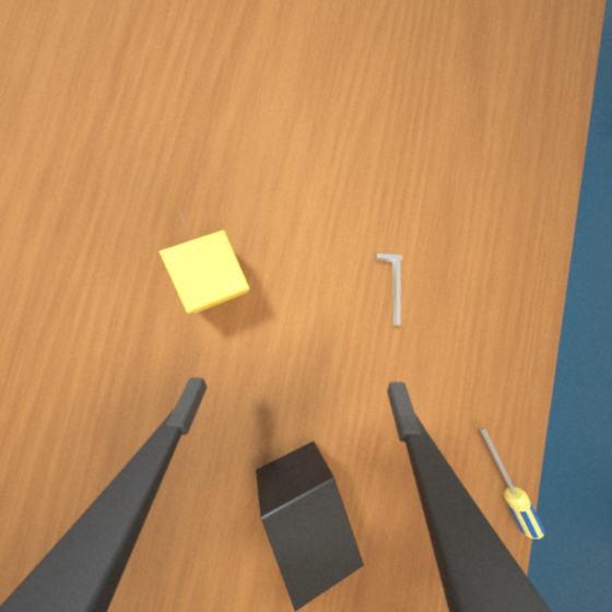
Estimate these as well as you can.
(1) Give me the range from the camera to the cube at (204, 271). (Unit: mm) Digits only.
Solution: 143
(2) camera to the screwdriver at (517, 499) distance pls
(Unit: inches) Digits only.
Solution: 9.0
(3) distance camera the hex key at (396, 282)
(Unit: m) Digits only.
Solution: 0.211
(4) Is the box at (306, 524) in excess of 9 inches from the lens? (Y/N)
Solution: N
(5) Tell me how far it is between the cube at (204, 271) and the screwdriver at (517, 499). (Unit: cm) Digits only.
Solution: 33.1
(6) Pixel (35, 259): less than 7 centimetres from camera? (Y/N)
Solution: N
